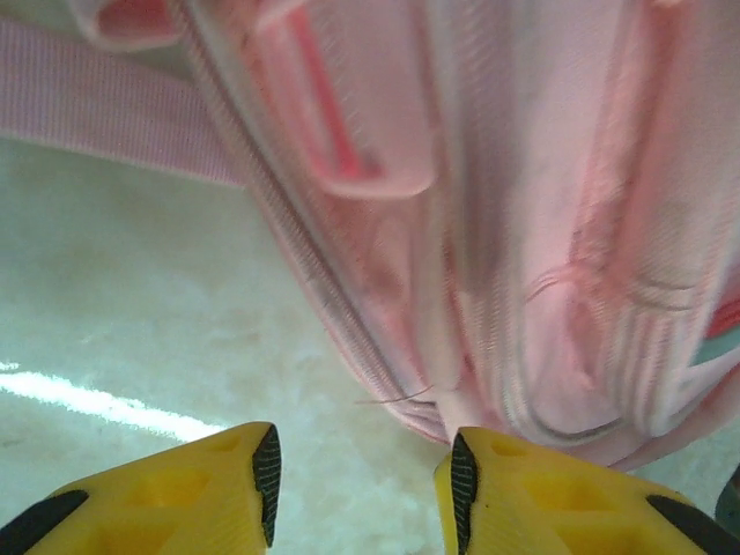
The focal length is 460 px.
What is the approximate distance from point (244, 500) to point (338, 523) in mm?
153

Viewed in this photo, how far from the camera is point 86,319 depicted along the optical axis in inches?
5.08

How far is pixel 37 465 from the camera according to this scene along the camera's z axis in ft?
0.434

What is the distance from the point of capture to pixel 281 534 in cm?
18.8

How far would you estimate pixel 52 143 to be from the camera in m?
0.114

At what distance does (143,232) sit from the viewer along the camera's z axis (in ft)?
0.429

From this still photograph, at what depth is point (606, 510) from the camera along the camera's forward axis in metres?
0.061

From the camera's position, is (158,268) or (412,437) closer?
(158,268)

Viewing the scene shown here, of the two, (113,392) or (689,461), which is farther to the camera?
(689,461)

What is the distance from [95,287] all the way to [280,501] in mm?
111

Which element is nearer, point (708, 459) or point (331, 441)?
point (331, 441)

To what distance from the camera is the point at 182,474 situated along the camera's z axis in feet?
0.236

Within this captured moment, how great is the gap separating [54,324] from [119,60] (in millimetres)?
73

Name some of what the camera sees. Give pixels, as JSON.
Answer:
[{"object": "student bag", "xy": [520, 230]}]

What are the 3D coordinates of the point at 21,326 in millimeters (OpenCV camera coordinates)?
(-92, 12, 121)

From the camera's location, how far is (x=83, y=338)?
13.0 centimetres

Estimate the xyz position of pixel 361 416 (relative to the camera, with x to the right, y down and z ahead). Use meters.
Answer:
(0.000, 0.058, 0.194)

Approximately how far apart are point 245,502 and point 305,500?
0.132 m
